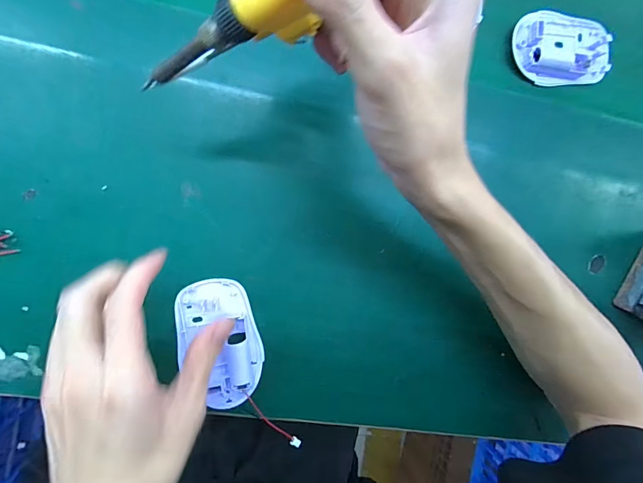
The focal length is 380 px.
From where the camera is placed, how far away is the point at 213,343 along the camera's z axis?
9.25 inches

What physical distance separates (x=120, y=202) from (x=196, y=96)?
98mm

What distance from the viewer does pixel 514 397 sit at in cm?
32.3

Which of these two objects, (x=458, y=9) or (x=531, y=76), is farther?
(x=531, y=76)

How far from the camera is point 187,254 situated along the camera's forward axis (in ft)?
0.955

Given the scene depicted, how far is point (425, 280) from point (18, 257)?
313 mm

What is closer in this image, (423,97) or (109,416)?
(423,97)

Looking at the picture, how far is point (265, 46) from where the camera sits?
0.283 meters

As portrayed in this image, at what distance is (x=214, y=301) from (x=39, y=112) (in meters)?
0.186

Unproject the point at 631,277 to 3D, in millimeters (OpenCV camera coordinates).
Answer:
(281, 32, 339)

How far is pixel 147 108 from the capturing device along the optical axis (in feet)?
0.909

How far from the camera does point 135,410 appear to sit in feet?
0.643

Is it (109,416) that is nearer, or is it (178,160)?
(109,416)

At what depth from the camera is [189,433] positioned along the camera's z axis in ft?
0.745

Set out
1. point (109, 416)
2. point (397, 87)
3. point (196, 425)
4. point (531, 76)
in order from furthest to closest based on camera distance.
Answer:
point (531, 76) → point (196, 425) → point (109, 416) → point (397, 87)

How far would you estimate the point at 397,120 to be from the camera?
0.153 meters

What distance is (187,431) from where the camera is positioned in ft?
0.741

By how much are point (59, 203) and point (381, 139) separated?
0.248 m

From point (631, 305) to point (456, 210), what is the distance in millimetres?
265

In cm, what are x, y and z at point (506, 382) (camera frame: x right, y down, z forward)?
(16.1, 12.2, 32.8)

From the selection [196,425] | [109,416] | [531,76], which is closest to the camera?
[109,416]

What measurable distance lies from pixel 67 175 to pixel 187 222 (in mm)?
92

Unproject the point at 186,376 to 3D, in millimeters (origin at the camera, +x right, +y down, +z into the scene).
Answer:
(-82, 82, 231)
